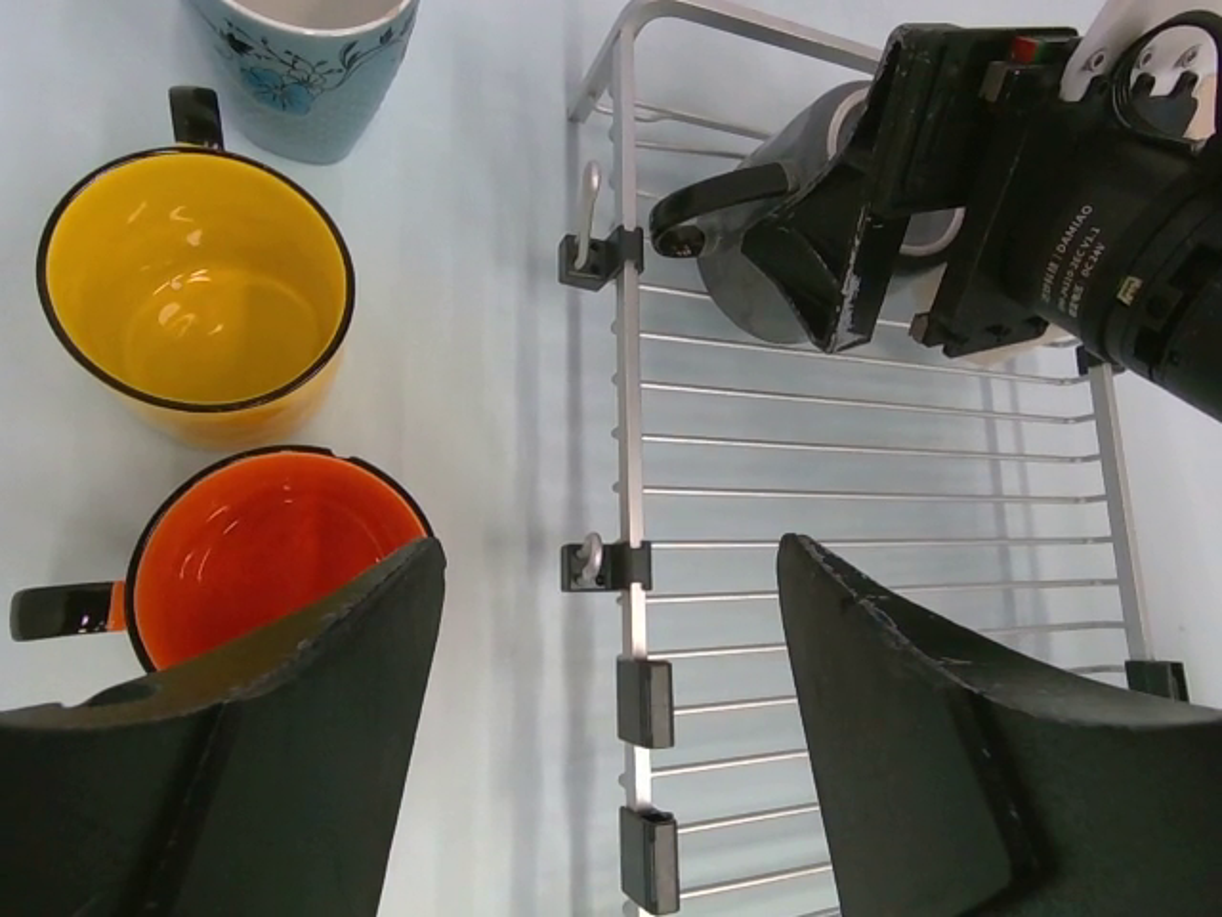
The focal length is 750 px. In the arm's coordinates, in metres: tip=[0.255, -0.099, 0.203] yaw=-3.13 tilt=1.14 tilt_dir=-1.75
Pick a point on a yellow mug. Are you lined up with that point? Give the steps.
Yellow mug: pixel (197, 281)
Where the gripper would land if lowered straight down: (447, 595)
Offset right in the image: about -0.108 m
Offset up in the image: about 0.121 m
Image right, in the arm's axes = (cos(yaw), sin(yaw)) = (cos(-3.13), sin(-3.13)) = (-1.000, -0.012)
Image up, in the arm's axes = (-sin(yaw), cos(yaw)) = (0.012, -1.000)
Move = offset right * image right + offset up * image up = -0.108 * (-1.000, -0.012) + 0.121 * (0.012, -1.000) = (0.109, -0.120) m
Target = tip + move = (0.255, -0.099) + (0.109, -0.120) = (0.364, -0.219) m
Length of the move = sqrt(0.109^2 + (-0.120)^2) = 0.162 m
Lined up (within 0.02 m)? 0.162 >= 0.02, so no
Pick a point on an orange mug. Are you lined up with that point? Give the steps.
Orange mug: pixel (273, 526)
Where the gripper would land if lowered straight down: (447, 595)
Offset right in the image: about -0.071 m
Offset up in the image: about 0.025 m
Image right, in the arm's axes = (cos(yaw), sin(yaw)) = (cos(-3.13), sin(-3.13)) = (-1.000, -0.012)
Image up, in the arm's axes = (-sin(yaw), cos(yaw)) = (0.012, -1.000)
Move = offset right * image right + offset up * image up = -0.071 * (-1.000, -0.012) + 0.025 * (0.012, -1.000) = (0.071, -0.024) m
Target = tip + move = (0.255, -0.099) + (0.071, -0.024) = (0.326, -0.123) m
Length of the move = sqrt(0.071^2 + (-0.024)^2) = 0.075 m
Lined up (within 0.02 m)? 0.075 >= 0.02, so no
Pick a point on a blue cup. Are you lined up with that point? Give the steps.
Blue cup: pixel (308, 67)
Where the gripper would land if lowered straight down: (447, 595)
Offset right in the image: about -0.070 m
Offset up in the image: about 0.174 m
Image right, in the arm's axes = (cos(yaw), sin(yaw)) = (cos(-3.13), sin(-3.13)) = (-1.000, -0.012)
Image up, in the arm's axes = (-sin(yaw), cos(yaw)) = (0.012, -1.000)
Move = offset right * image right + offset up * image up = -0.070 * (-1.000, -0.012) + 0.174 * (0.012, -1.000) = (0.072, -0.173) m
Target = tip + move = (0.255, -0.099) + (0.072, -0.173) = (0.327, -0.272) m
Length of the move = sqrt(0.072^2 + (-0.173)^2) = 0.187 m
Lined up (within 0.02 m)? 0.187 >= 0.02, so no
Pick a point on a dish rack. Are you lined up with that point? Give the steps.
Dish rack: pixel (965, 482)
Where the gripper would land if lowered straight down: (447, 595)
Offset right in the image: about 0.307 m
Offset up in the image: about 0.070 m
Image right, in the arm's axes = (cos(yaw), sin(yaw)) = (cos(-3.13), sin(-3.13)) = (-1.000, -0.012)
Image up, in the arm's axes = (-sin(yaw), cos(yaw)) = (0.012, -1.000)
Move = offset right * image right + offset up * image up = 0.307 * (-1.000, -0.012) + 0.070 * (0.012, -1.000) = (-0.306, -0.074) m
Target = tip + move = (0.255, -0.099) + (-0.306, -0.074) = (-0.051, -0.173) m
Length of the move = sqrt((-0.306)^2 + (-0.074)^2) = 0.315 m
Lined up (within 0.02 m)? 0.315 >= 0.02, so no
